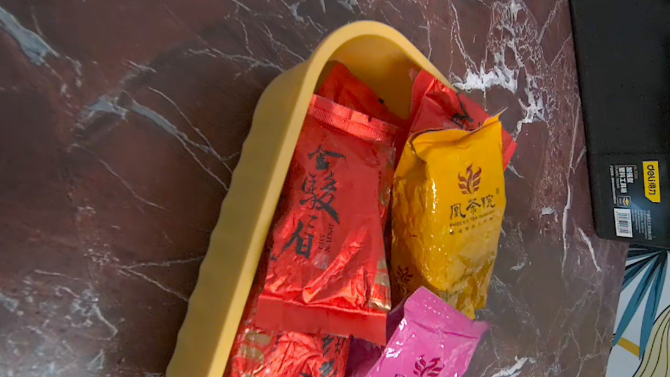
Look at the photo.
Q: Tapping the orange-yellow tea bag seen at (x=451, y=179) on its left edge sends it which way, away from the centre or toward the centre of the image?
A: Away from the centre
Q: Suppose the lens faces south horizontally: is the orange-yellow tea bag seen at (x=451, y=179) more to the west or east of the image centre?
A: West
